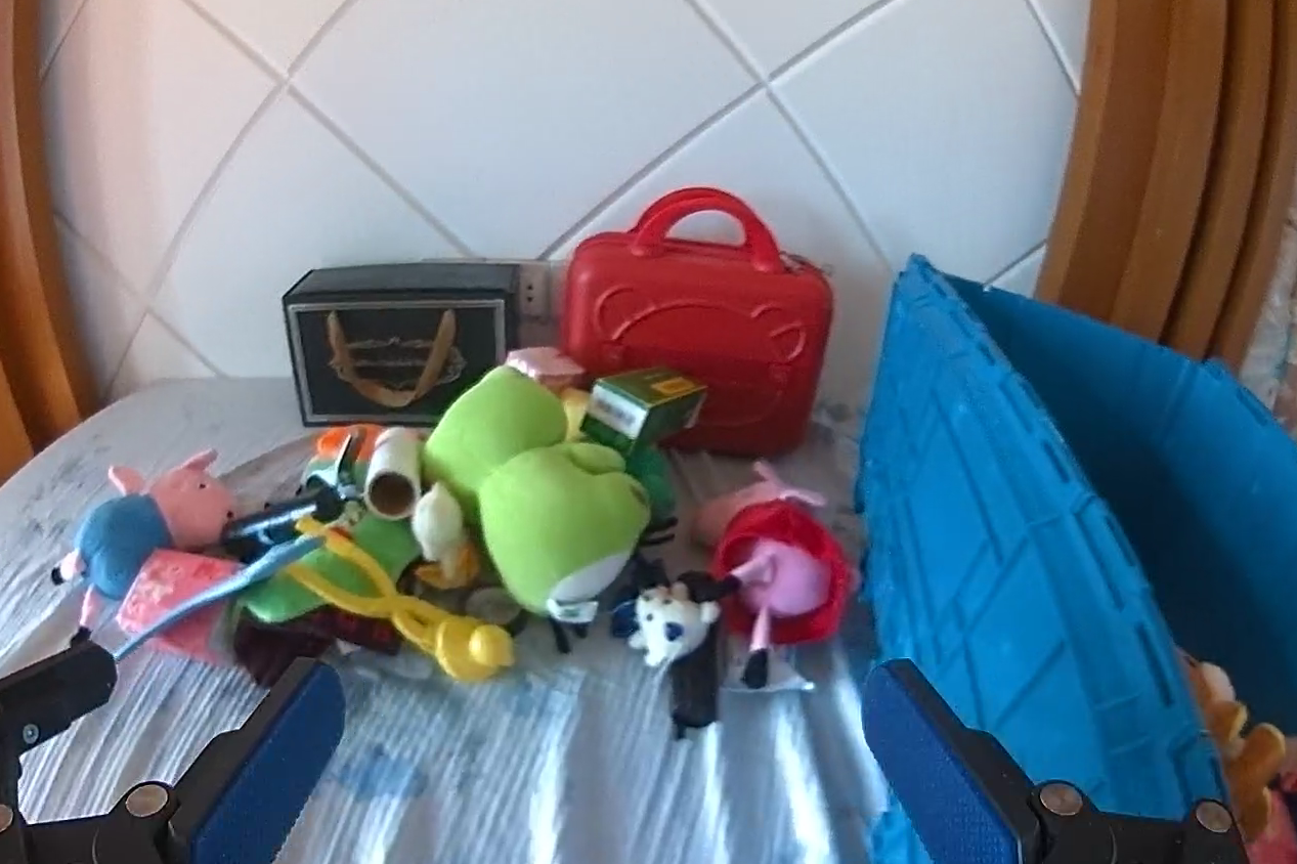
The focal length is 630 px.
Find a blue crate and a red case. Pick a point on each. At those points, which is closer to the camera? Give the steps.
Blue crate: pixel (1074, 498), depth: about 20.5 cm
Red case: pixel (738, 317), depth: about 62.9 cm
Depths: 20.5 < 62.9
Answer: blue crate
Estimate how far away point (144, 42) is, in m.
0.529
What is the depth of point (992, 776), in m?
0.071
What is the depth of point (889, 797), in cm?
38.2
